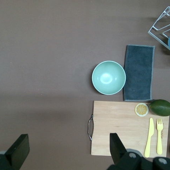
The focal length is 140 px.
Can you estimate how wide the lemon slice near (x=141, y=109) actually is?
From the image, the width of the lemon slice near (x=141, y=109) is estimated at 5.9 cm.
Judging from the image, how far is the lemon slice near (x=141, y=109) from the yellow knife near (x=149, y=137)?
The lemon slice near (x=141, y=109) and the yellow knife near (x=149, y=137) are 12.7 cm apart.
